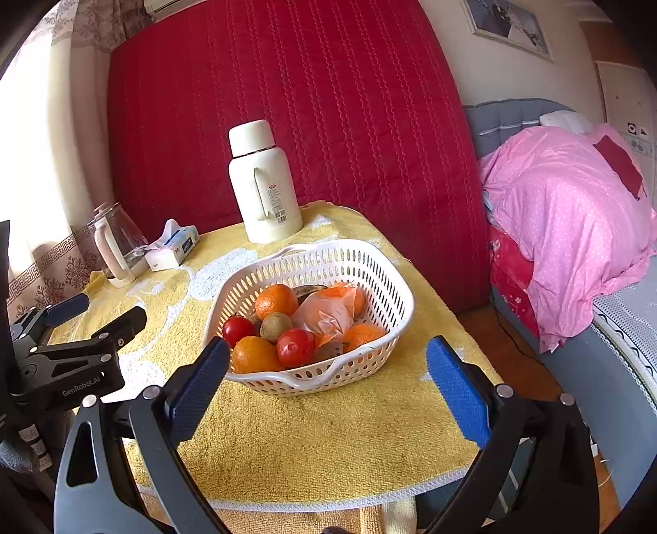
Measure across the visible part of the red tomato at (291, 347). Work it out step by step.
Real span ≈ 2.8 cm
Edges: (276, 350), (315, 345)
Span in the image = √((315 - 276)² + (350 - 345)²) = 39 px
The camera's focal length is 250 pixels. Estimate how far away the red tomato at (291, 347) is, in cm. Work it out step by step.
Distance from the camera = focal length × real span / span in the image = 250 × 2.8 / 39 = 17.9 cm
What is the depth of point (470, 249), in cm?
105.3
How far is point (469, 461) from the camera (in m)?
0.112
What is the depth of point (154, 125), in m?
0.826
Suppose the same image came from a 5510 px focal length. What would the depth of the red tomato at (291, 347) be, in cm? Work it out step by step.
Distance from the camera = focal length × real span / span in the image = 5510 × 2.8 / 39 = 395.6 cm
